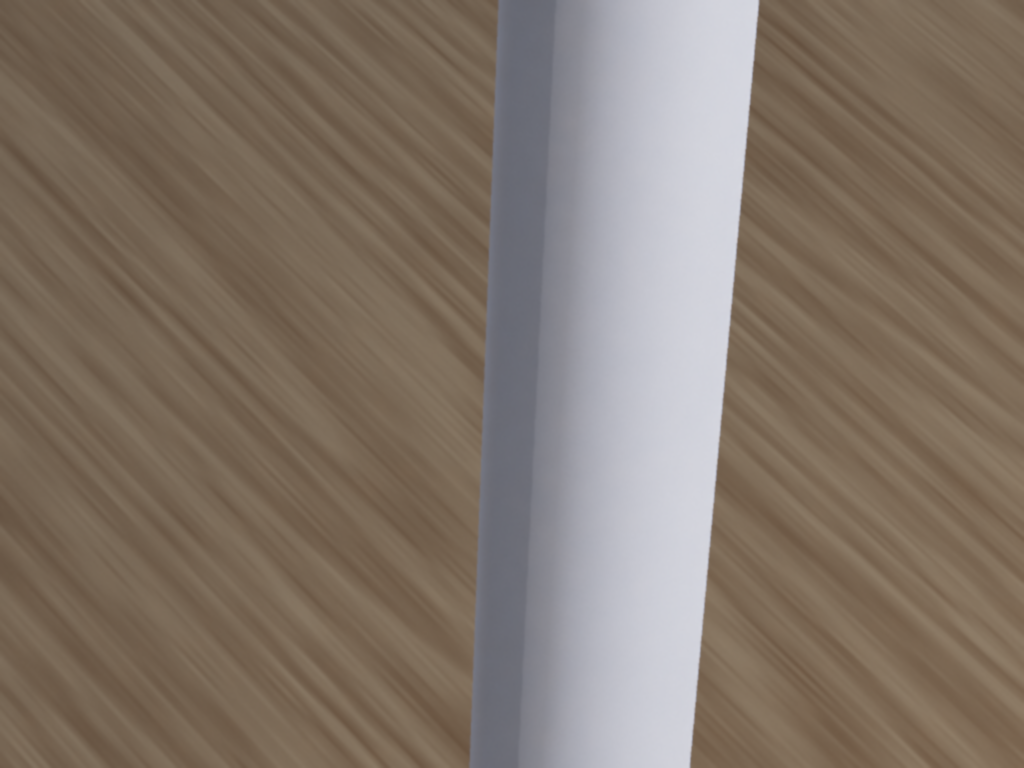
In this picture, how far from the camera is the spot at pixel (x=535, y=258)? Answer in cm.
77.8 centimetres.
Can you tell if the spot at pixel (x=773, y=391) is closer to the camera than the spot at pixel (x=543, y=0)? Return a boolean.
False
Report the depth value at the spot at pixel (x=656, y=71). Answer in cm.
74.1 centimetres.
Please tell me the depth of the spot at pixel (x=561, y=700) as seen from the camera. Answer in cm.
85.1 centimetres.
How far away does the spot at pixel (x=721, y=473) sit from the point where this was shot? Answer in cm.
140.9 centimetres.
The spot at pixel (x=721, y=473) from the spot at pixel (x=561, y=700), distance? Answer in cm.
56.1 centimetres.
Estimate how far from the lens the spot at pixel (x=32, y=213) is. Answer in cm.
148.1 centimetres.
